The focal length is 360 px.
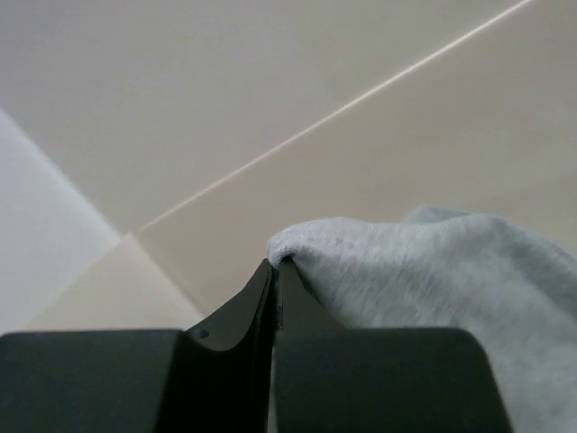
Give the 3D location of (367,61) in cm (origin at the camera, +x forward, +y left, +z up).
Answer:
(51.2, -11.2, 22.9)

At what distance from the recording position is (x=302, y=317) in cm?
8.5

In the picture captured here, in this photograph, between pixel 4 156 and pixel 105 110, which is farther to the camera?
pixel 4 156

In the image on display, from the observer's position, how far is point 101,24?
598mm

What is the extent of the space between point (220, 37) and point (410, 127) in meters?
0.329

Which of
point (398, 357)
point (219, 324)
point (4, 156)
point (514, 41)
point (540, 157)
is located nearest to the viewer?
point (398, 357)

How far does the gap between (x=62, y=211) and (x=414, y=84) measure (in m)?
0.819

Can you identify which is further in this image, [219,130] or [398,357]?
[219,130]

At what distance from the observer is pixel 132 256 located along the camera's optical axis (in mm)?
899

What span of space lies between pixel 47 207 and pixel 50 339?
3.132ft

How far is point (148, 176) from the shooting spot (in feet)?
2.503

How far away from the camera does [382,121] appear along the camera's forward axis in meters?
0.546

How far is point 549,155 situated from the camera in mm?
506

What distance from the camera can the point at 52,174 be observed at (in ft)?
2.725

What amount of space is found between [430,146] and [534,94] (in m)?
0.145

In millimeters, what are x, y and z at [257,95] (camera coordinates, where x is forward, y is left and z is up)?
(591, 55, 208)

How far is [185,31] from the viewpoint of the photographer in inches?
22.22
